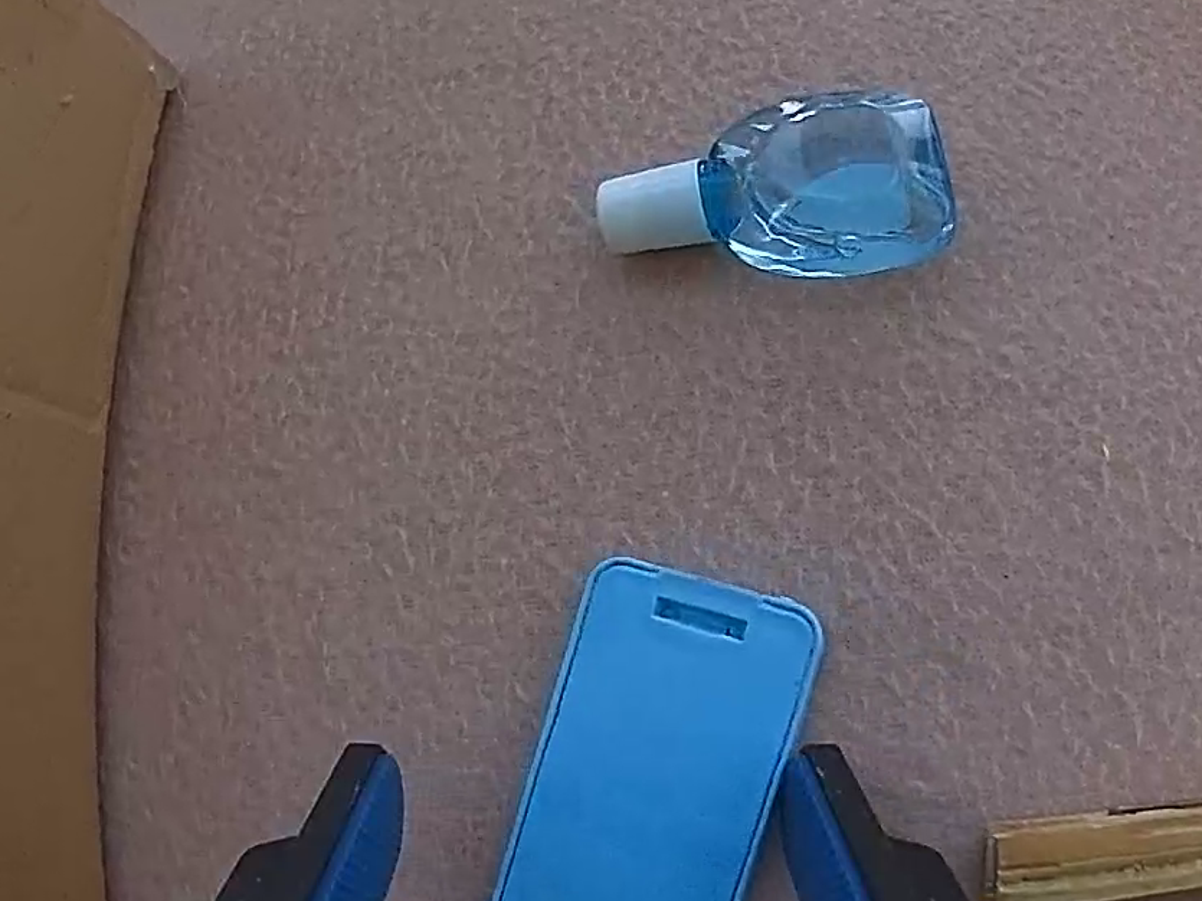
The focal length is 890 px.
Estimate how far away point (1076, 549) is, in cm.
11.6
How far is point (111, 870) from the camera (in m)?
0.15
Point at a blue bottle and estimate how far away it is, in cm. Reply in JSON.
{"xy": [802, 192], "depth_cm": 12.2}
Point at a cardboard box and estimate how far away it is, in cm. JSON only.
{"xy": [7, 340], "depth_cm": 13.4}
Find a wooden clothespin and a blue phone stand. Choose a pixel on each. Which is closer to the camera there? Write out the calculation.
Wooden clothespin: at (1169, 847), depth: about 9.5 cm
Blue phone stand: at (658, 803), depth: about 12.1 cm
Comparison: 9.5 < 12.1
Closer: wooden clothespin
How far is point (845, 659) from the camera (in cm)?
12.3
